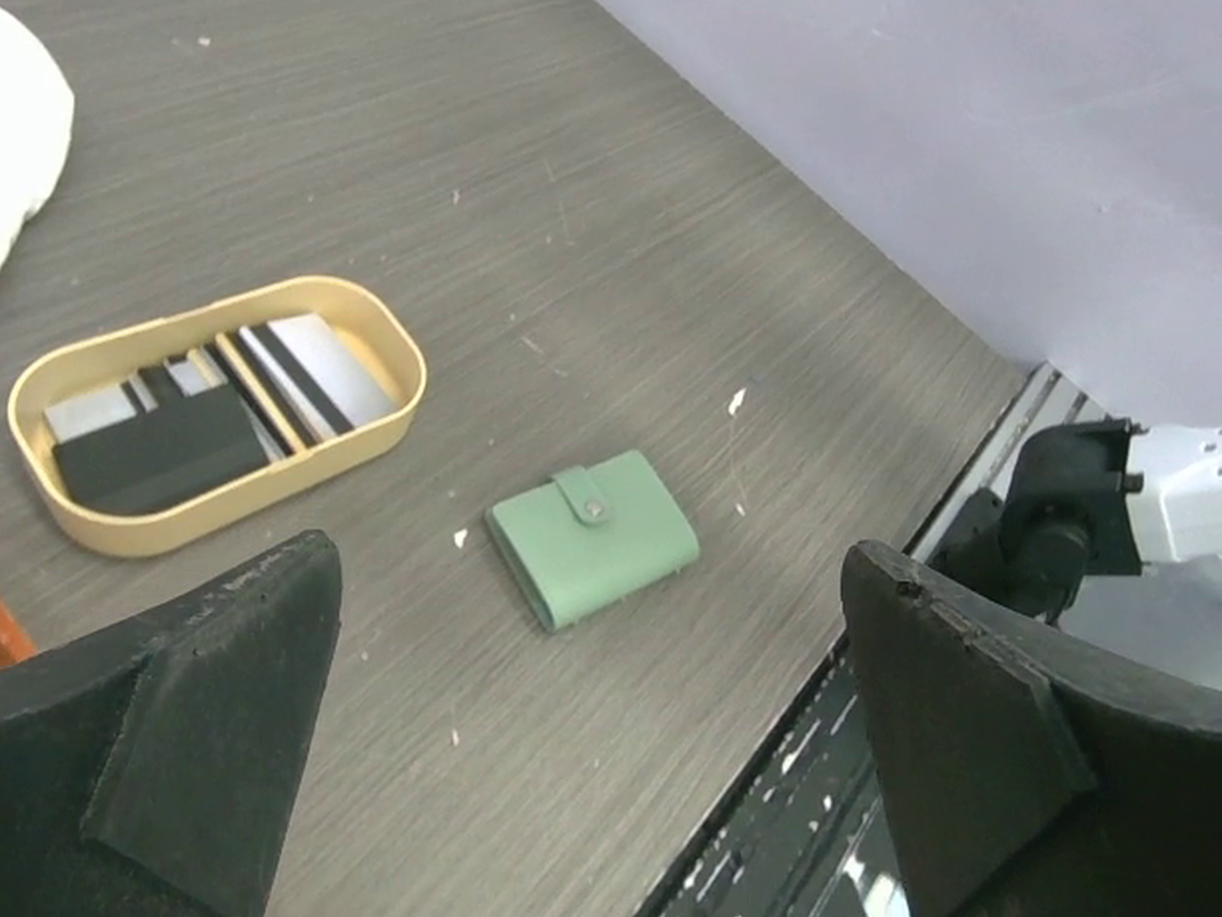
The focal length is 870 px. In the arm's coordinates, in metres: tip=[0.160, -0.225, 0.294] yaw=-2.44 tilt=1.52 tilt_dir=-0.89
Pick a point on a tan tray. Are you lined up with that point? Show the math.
Tan tray: at (100, 360)
Where the gripper would land if it went straight down: (357, 870)
Error right in the image ≈ -0.162 m
Error up in the image ≈ 0.205 m
Image right, in the arm's axes = (cos(yaw), sin(yaw)) = (cos(-2.44), sin(-2.44)) = (-0.764, -0.645)
Image up, in the arm's axes = (-sin(yaw), cos(yaw)) = (0.645, -0.764)
Move = error right × image right + error up × image up = -0.162 × (-0.764, -0.645) + 0.205 × (0.645, -0.764) = (0.256, -0.052) m
Target = tip + move = (0.160, -0.225) + (0.256, -0.052) = (0.416, -0.277) m
Distance to move = √(0.256² + (-0.052)²) = 0.261 m
Lined up (within 0.02 m)? 0.261 ≥ 0.02, so no
